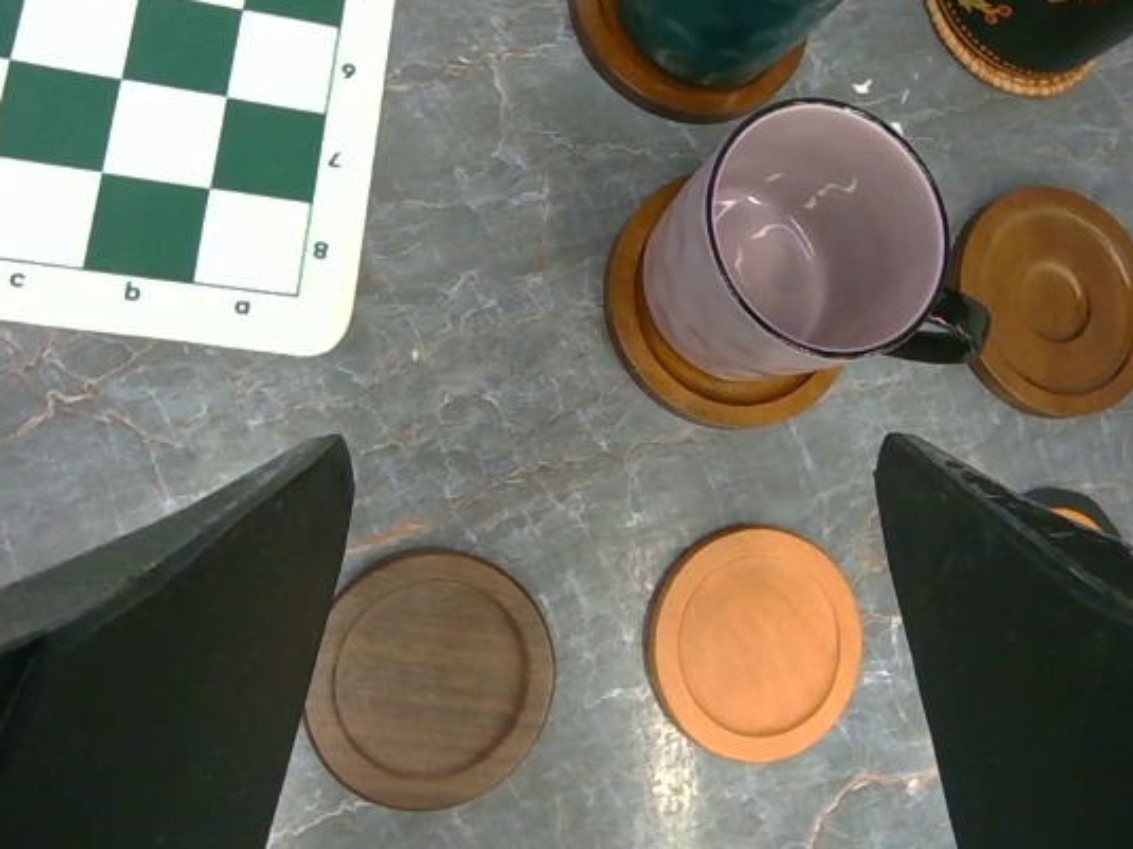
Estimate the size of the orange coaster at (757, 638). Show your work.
Real span ≈ 8.9 cm
Edge pixels: (754, 528), (754, 761)
Apparent span = 761 − 528 = 233 px
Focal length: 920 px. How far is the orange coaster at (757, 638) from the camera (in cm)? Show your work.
Distance = focal length × real span ÷ apparent span = 920 × 8.9 ÷ 233 = 35.1 cm
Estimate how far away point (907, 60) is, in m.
0.44
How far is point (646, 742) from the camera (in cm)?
35.0
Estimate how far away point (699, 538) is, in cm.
36.9
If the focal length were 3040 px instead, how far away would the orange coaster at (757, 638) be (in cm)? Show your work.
Distance = focal length × real span ÷ apparent span = 3040 × 8.9 ÷ 233 = 116.1 cm
